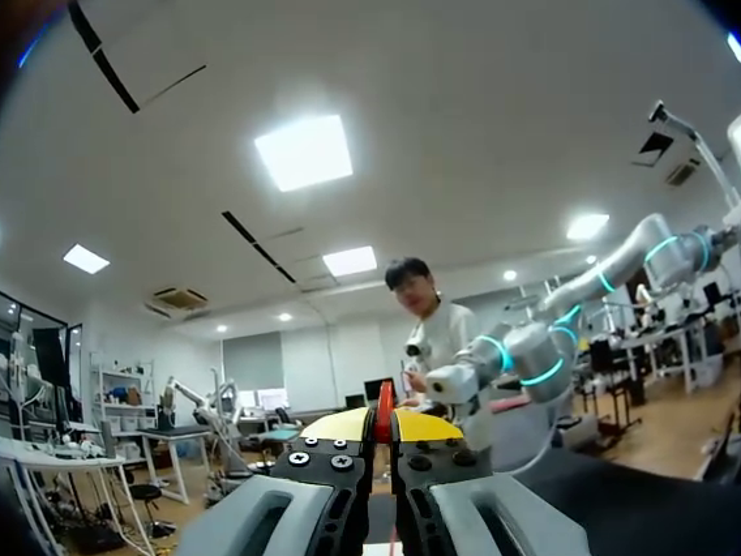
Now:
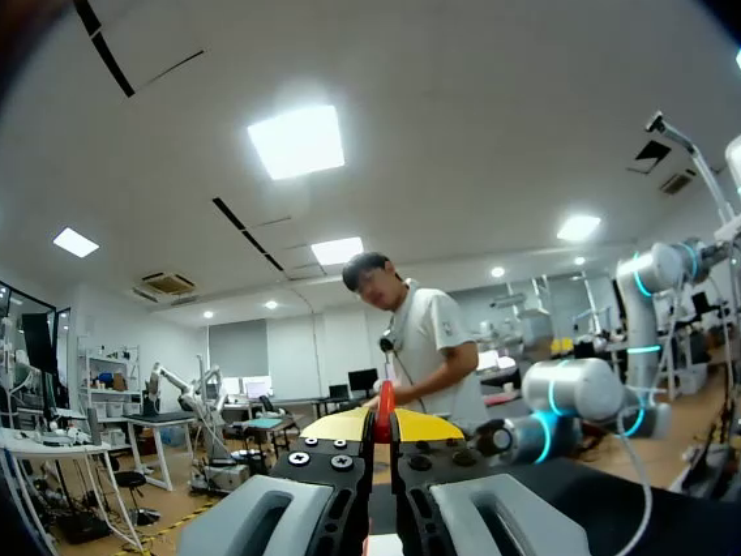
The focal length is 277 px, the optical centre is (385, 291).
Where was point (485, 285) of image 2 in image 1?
[498, 289]
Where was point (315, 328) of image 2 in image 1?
[329, 339]
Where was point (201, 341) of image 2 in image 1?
[215, 355]
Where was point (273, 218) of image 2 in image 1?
[284, 230]
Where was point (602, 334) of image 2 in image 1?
[616, 332]
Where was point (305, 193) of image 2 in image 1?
[315, 204]
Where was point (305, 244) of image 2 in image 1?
[317, 255]
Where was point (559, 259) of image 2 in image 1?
[570, 259]
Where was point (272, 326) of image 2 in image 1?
[286, 339]
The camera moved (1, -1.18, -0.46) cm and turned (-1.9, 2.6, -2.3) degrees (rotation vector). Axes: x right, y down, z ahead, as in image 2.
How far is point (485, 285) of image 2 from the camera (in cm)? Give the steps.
Same point in image 1: (498, 289)
Lens distortion: small
With the camera's turn undone = (498, 289) rotated by (1.9, -2.6, 2.3) degrees = (484, 284)
Shift in x = 484 - 485 = -1 px, too small to triangulate
Depth ≈ 517.9 cm
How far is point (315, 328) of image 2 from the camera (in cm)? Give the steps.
Same point in image 1: (329, 339)
Lens distortion: small
With the camera's turn undone = (329, 339) rotated by (1.9, -2.6, 2.3) degrees = (314, 327)
Shift in x = 314 - 315 = -1 px, too small to triangulate
Depth ≈ 538.1 cm
